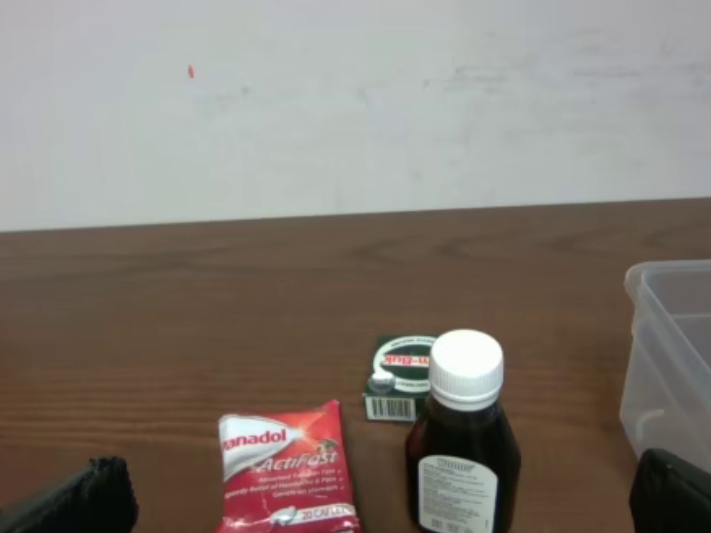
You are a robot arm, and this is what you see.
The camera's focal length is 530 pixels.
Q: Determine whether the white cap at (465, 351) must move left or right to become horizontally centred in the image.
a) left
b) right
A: a
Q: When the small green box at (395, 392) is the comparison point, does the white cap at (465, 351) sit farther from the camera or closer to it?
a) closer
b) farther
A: a
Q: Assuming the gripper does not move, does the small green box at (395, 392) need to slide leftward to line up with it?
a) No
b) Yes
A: b
